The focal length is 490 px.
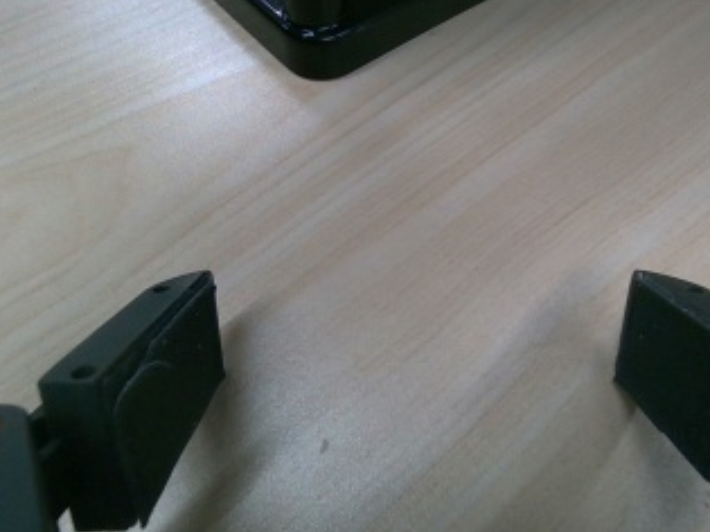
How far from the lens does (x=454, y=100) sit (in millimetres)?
138

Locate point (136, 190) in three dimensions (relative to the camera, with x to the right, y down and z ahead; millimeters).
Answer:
(-55, -19, 126)

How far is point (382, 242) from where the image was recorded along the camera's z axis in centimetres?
11.7

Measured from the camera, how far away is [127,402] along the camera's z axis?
2.54 inches

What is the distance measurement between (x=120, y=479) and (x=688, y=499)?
9.7 centimetres

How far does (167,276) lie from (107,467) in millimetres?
57

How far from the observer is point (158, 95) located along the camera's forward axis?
0.142m

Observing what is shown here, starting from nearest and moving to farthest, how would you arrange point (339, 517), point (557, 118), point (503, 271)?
point (339, 517) < point (503, 271) < point (557, 118)

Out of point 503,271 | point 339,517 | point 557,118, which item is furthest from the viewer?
point 557,118

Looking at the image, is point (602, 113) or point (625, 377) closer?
point (625, 377)

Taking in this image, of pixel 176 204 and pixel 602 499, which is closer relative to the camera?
pixel 602 499

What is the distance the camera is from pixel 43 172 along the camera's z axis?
12.9 centimetres

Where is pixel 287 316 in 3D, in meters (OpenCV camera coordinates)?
(-0.015, 0.011, 0.109)

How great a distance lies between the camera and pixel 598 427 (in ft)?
0.313

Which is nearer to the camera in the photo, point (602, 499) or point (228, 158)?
point (602, 499)

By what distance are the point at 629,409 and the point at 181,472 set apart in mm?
90

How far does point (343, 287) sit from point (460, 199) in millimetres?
38

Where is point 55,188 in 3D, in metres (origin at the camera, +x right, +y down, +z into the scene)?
(-0.076, -0.020, 0.127)

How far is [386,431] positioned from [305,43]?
103 mm

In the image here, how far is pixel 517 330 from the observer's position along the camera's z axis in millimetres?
105

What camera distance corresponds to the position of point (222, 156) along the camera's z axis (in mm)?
130

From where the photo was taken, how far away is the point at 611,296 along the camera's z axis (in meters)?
0.109
